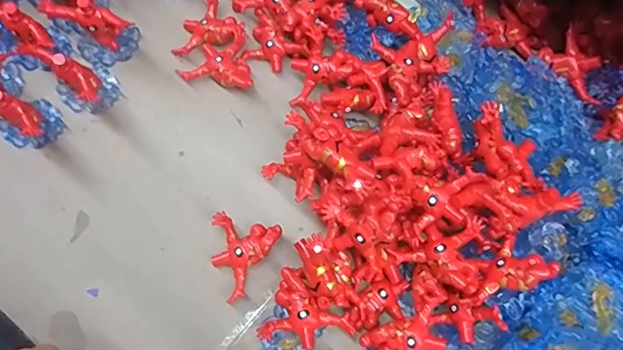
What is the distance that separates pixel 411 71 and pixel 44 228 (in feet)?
0.771

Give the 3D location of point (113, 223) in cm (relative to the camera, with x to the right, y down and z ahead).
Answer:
(-11.7, 2.9, 29.6)

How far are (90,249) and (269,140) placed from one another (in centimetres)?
12.3

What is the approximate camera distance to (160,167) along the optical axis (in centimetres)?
30.7

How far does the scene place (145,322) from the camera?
283mm

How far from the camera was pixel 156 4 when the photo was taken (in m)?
0.345

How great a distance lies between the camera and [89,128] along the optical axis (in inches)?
12.42

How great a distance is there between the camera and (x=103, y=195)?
11.82 inches

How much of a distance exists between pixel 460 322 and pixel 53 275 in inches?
8.95

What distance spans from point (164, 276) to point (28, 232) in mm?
83

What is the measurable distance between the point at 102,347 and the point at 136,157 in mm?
111

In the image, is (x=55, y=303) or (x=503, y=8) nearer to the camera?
(x=55, y=303)

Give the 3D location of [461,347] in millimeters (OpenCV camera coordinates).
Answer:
(80, 91, 267)

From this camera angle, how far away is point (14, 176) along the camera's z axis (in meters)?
0.302

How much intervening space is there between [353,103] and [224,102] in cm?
8.4

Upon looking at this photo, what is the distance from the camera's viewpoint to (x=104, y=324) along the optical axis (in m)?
0.281

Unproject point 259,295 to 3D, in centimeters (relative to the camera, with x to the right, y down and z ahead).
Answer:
(-3.0, 7.0, 29.0)

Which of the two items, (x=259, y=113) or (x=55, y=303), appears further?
(x=259, y=113)

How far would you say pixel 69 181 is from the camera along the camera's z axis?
30.3cm

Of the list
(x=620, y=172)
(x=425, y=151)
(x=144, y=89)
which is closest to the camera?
(x=425, y=151)

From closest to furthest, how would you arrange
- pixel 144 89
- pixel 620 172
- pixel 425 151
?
pixel 425 151, pixel 620 172, pixel 144 89

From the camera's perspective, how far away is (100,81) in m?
0.314
